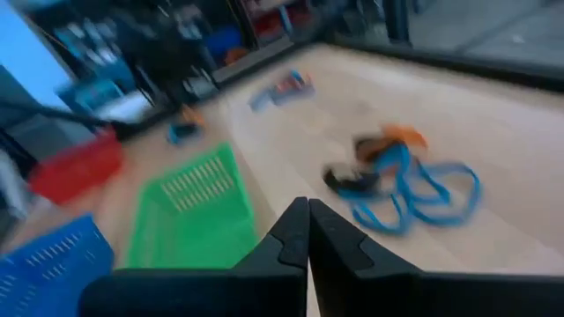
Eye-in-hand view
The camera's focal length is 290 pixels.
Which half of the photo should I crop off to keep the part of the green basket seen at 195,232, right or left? right
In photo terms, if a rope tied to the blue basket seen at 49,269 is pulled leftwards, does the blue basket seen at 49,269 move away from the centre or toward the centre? away from the centre
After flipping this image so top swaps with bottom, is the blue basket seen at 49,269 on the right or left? left
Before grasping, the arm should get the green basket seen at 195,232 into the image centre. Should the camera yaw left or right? left
